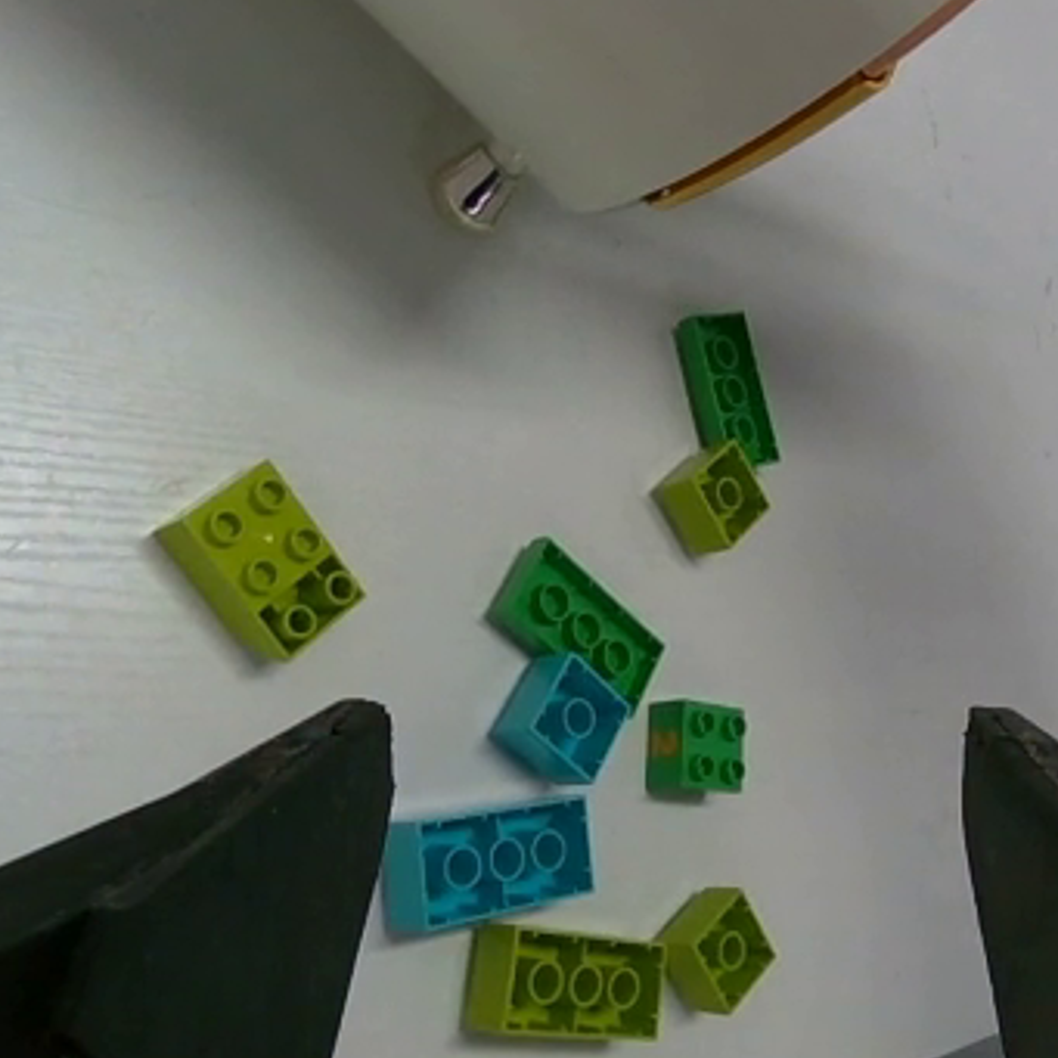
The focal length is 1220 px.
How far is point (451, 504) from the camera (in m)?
0.399
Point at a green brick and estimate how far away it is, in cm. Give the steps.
Position in the image: (252, 550)
Endpoints: (212, 498), (315, 638)
Apparent span = sqrt((315 - 212)**2 + (638 - 498)**2) = 174 px
Physical span ~ 4.6 cm
Depth = focal length * physical span / apparent span = 1220 * 4.6 / 174 = 32.3 cm
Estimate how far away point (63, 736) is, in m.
0.305
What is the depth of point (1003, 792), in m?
0.127
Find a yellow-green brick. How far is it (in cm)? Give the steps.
Position in the image: (715, 497)
Endpoints: (671, 525), (756, 474)
Apparent span = sqrt((756 - 671)**2 + (525 - 474)**2) = 99 px
Physical span ~ 4.0 cm
Depth = focal length * physical span / apparent span = 1220 * 4.0 / 99 = 49.3 cm
